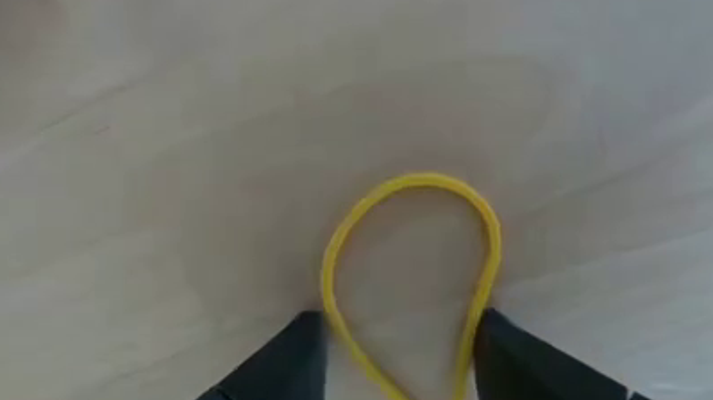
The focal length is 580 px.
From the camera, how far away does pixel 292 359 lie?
8.1 centimetres

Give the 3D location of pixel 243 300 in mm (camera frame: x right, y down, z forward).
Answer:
(-19, 17, 96)

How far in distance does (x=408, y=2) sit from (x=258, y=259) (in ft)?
0.149

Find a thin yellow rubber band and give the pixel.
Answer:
(411, 299)

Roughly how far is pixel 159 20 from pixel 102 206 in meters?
0.031

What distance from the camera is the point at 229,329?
0.318 ft

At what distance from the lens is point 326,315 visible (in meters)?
0.096

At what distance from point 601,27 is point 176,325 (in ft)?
0.266

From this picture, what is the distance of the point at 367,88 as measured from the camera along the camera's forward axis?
0.088 meters

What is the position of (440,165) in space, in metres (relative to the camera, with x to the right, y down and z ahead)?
(0.013, -0.005, 0.090)

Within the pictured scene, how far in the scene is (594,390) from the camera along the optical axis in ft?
0.241

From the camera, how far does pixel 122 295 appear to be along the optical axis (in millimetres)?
96

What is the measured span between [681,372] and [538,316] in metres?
0.026

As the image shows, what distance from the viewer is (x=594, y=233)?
0.302 feet

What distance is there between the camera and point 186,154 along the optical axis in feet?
0.296
